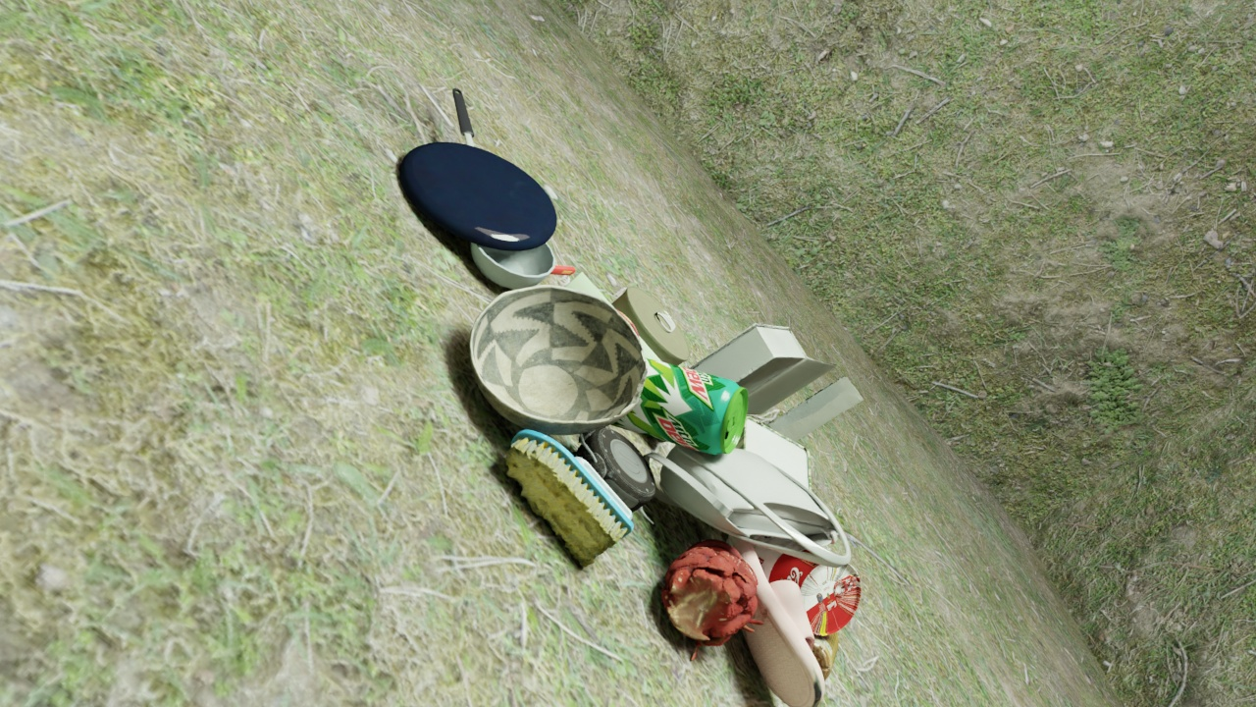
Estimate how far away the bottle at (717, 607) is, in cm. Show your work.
Edge pixels: (685, 551), (733, 635)
True size ≈ 9.6 cm
Size in the image = √((733 - 685)² + (635 - 551)²) = 97 px
Focal length ≈ 900 px
Depth = focal length · true size / size in the image = 900 · 9.6 / 97 = 89.1 cm
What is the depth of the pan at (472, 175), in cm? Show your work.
Edge pixels: (453, 96), (556, 218)
True size ≈ 20.3 cm
Size in the image = √((556 - 453)² + (218 - 96)²) = 160 px
Depth = focal length · true size / size in the image = 900 · 20.3 / 160 = 114.2 cm
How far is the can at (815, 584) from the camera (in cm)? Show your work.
Edge pixels: (762, 566), (861, 588)
True size ≈ 11.5 cm
Size in the image = √((861 - 762)² + (588 - 566)²) = 101 px
Depth = focal length · true size / size in the image = 900 · 11.5 / 101 = 102.5 cm
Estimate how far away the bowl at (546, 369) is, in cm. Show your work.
Edge pixels: (470, 359), (645, 360)
True size ≈ 17.6 cm
Size in the image = √((645 - 470)² + (360 - 359)²) = 175 px
Depth = focal length · true size / size in the image = 900 · 17.6 / 175 = 90.5 cm
